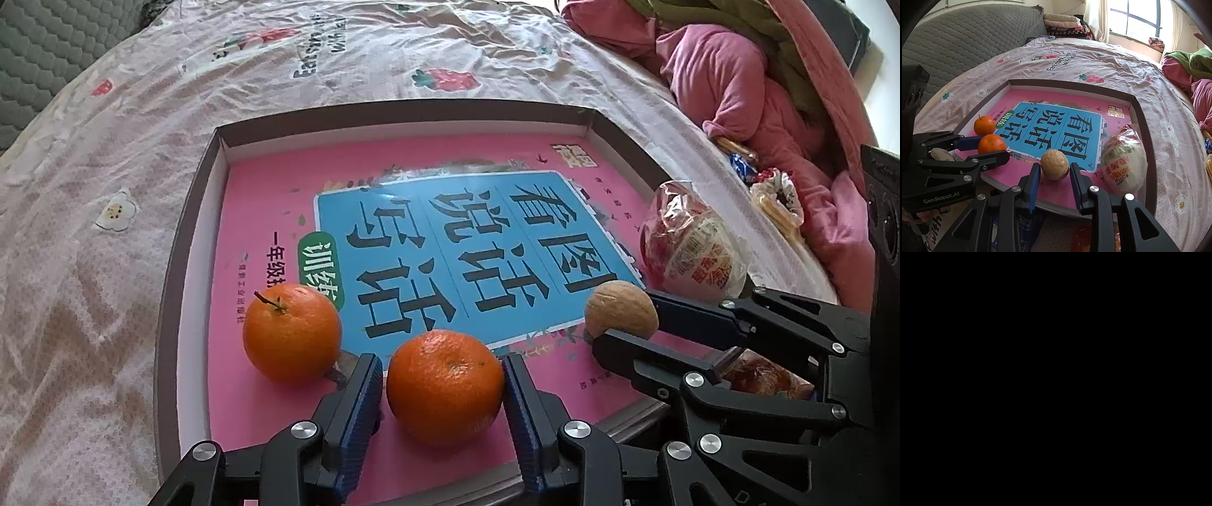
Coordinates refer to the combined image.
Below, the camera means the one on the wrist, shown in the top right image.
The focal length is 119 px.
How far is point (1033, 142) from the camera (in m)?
0.166
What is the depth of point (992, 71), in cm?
37.3
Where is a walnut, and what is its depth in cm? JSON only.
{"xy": [1054, 164], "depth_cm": 11.0}
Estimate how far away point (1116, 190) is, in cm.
9.2
